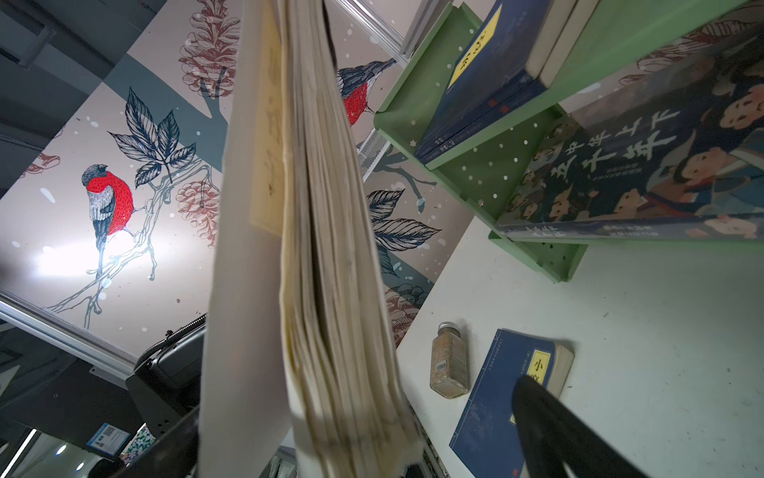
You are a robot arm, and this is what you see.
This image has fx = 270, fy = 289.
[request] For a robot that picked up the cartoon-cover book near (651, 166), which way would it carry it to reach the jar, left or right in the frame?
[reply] left
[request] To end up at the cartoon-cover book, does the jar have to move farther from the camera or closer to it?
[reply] closer
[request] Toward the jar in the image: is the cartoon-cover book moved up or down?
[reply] down
